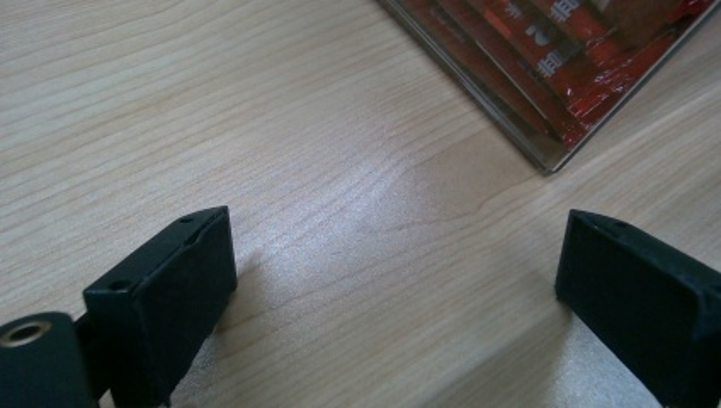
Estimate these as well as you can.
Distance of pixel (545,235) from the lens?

Around 140 millimeters

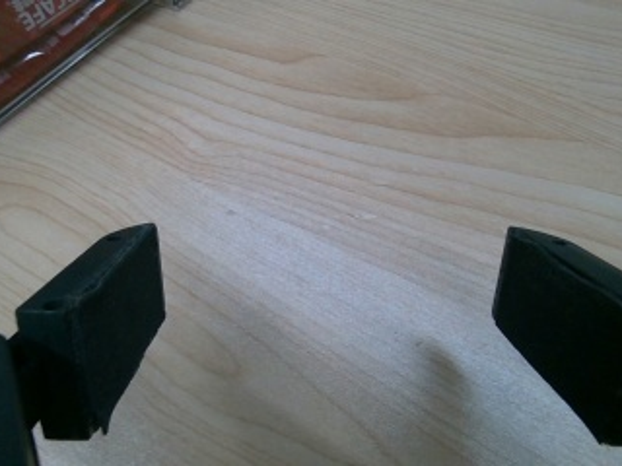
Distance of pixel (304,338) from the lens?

Around 119 millimeters

